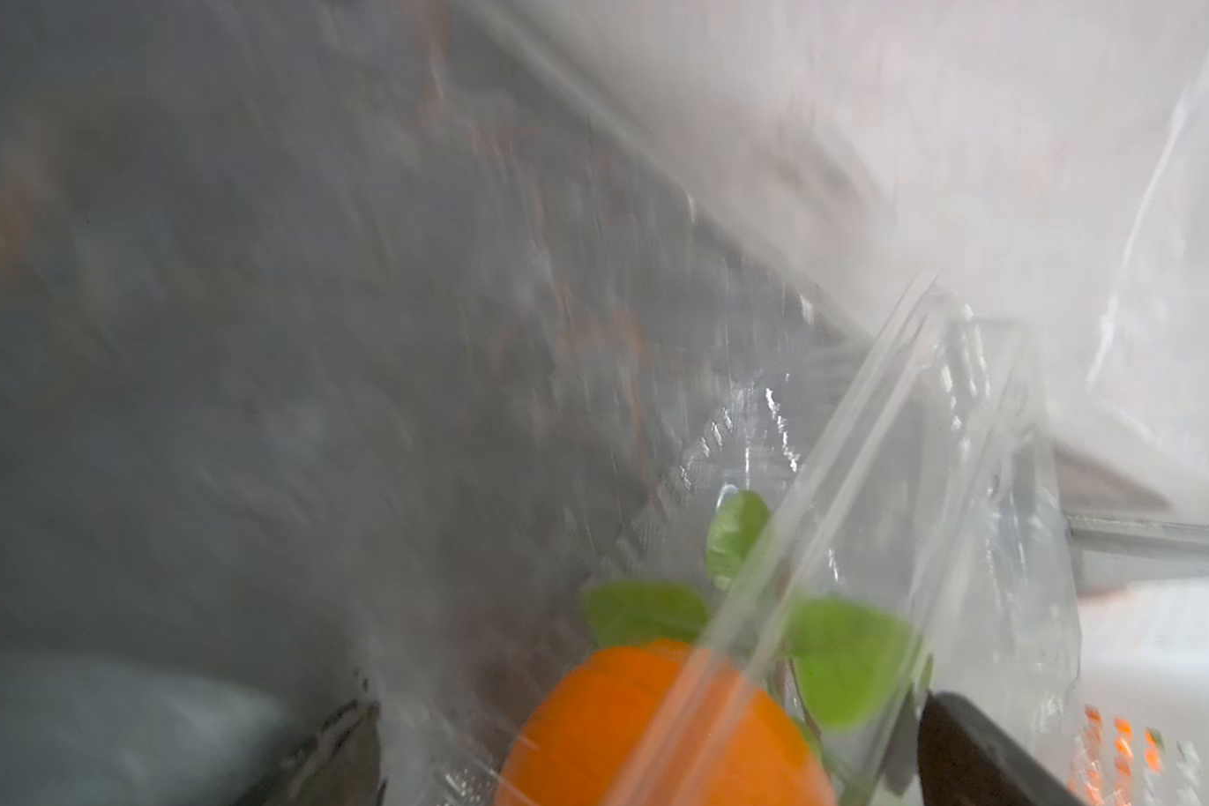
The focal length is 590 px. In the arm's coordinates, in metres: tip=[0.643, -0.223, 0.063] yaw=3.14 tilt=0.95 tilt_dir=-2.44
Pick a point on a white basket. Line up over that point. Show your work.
White basket: at (1157, 682)
Spot straight below the gripper: (523, 687)
Gap right in the image ~ 0.350 m
Gap up in the image ~ -0.069 m
Image right, in the arm's axes = (cos(yaw), sin(yaw)) = (cos(3.14), sin(3.14)) = (-1.000, 0.002)
Image up, in the arm's axes = (-sin(yaw), cos(yaw)) = (-0.002, -1.000)
Move = gap right * image right + gap up * image up = 0.350 * (-1.000, 0.002) + (-0.069) * (-0.002, -1.000) = (-0.350, 0.070) m
New position = tip + move = (0.643, -0.223) + (-0.350, 0.070) = (0.293, -0.153) m
Distance to move = sqrt((-0.350)**2 + 0.070**2) = 0.357 m
Lined up already (within 0.02 m)? 0.357 >= 0.02, so no
